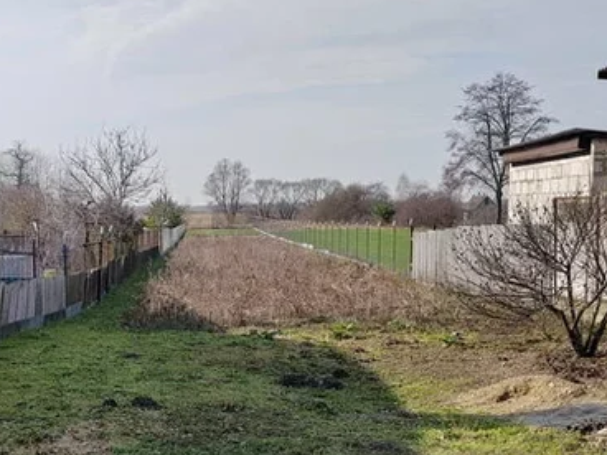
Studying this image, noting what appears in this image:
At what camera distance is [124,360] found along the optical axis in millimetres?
10806

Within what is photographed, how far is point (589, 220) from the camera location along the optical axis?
408 inches

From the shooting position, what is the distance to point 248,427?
23.5 ft

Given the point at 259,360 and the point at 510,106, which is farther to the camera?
the point at 510,106

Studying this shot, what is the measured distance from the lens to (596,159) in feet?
52.9

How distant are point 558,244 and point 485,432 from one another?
13.2ft

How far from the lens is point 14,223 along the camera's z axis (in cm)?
3801

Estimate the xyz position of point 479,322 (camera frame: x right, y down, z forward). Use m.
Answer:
(2.97, 1.64, 13.91)

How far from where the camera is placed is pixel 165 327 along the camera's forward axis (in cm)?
1463

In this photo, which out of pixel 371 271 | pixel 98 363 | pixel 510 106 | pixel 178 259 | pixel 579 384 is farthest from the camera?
pixel 510 106

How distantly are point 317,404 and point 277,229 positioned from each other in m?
50.3

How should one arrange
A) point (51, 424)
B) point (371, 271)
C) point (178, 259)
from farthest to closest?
point (178, 259)
point (371, 271)
point (51, 424)

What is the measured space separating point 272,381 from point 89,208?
26.4m

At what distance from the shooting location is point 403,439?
684 cm

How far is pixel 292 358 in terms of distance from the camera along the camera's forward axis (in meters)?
11.5

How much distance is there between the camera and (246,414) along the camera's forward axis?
25.3ft

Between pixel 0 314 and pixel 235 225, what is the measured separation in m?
67.2

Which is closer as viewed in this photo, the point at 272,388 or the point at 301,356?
the point at 272,388

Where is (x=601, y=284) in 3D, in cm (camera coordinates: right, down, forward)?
(354, 71, 994)

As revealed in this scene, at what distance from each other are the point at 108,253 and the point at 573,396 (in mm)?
14623

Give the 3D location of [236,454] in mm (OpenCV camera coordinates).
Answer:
(-535, 1818, 6248)

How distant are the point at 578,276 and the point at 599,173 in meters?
5.72

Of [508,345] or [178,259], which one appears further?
[178,259]
